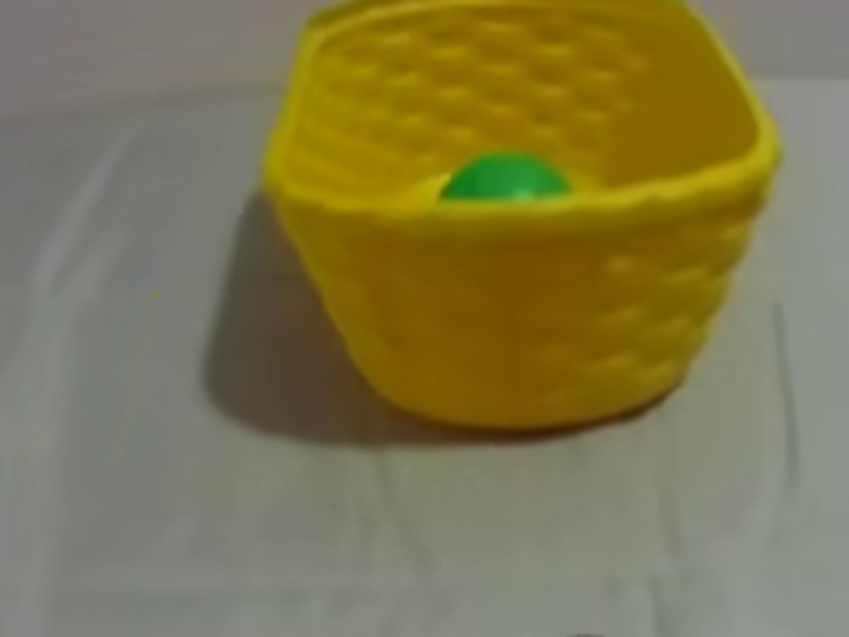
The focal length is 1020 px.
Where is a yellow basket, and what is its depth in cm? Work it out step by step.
Location: (521, 309)
Edge pixels: (275, 203), (761, 203)
Size in pixels = 761 - 275 = 486 px
Actual size: about 17.1 cm
Depth = focal length * actual size / size in pixels = 1020 * 17.1 / 486 = 35.9 cm
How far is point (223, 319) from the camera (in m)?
0.469
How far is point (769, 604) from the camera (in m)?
0.348
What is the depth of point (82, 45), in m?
0.614
